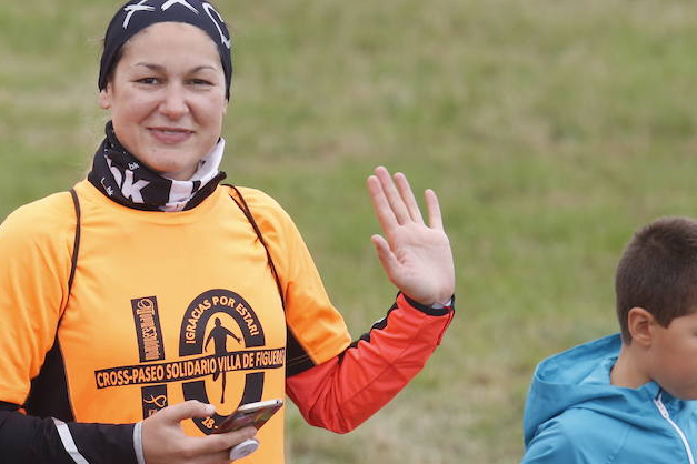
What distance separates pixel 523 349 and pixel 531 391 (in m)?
13.9

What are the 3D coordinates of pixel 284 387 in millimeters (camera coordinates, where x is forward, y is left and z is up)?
(8191, 130, -316)

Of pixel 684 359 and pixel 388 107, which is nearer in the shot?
pixel 684 359

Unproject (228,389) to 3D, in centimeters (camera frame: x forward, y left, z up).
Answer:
(787, 23, -31)

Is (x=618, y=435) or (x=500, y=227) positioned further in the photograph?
(x=500, y=227)

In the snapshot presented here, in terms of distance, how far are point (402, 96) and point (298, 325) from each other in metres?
25.9

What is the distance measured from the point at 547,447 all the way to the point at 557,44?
28.2 meters

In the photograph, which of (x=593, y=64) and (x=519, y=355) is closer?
(x=519, y=355)

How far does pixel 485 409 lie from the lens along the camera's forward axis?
21323mm

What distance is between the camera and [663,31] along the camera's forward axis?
37018 millimetres

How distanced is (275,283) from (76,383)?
528 mm

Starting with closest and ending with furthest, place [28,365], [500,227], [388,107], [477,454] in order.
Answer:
[28,365]
[477,454]
[500,227]
[388,107]

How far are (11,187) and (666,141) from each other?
574 centimetres

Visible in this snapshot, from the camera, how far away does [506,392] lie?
21.7 m

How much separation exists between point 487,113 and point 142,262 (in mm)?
25381

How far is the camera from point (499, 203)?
29.1 metres

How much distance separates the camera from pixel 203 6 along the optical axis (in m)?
8.14

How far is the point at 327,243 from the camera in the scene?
89.6 feet

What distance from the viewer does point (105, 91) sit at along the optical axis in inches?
323

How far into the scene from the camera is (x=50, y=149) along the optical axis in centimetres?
3181

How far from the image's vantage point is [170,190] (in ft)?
26.1

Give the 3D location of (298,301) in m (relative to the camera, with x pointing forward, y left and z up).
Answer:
(8.35, 0.10, -0.14)

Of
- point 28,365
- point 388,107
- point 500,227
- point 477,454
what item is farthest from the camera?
point 388,107
